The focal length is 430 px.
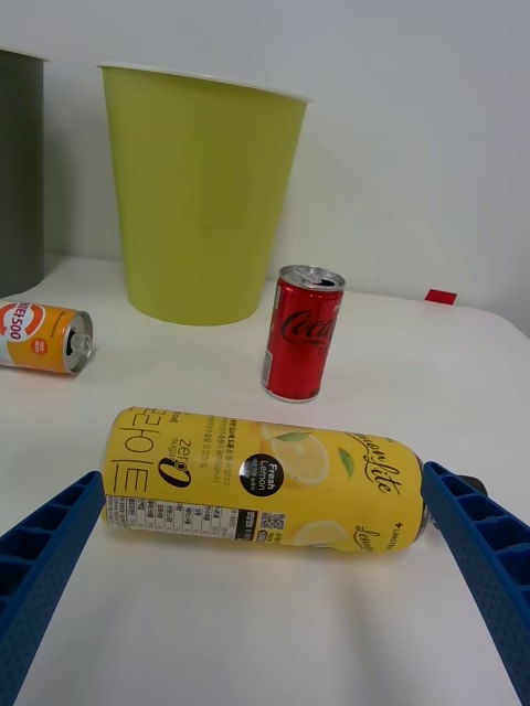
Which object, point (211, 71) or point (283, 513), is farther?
point (211, 71)

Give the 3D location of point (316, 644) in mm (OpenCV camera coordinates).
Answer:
(24, 135, 198)

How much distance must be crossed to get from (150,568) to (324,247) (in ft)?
1.587

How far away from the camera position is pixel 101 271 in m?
0.560

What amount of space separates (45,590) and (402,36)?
601mm

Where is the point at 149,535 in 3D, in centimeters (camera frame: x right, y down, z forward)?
(-6.2, 10.0, 23.6)

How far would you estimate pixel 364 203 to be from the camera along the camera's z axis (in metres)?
0.574

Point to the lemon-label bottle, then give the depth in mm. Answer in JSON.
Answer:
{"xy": [266, 485], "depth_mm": 210}

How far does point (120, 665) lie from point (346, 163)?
55.1 centimetres

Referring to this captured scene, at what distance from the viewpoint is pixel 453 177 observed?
0.559m

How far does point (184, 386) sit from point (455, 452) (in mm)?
223

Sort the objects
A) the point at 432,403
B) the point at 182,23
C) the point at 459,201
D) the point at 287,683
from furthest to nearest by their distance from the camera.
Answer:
the point at 459,201
the point at 182,23
the point at 432,403
the point at 287,683

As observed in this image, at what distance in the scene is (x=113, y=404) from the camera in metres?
0.330

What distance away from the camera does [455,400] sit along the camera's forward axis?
1.323 ft

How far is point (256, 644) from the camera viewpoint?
0.195 meters

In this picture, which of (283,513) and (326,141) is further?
(326,141)

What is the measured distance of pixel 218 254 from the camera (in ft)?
1.394

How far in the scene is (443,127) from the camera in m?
0.529
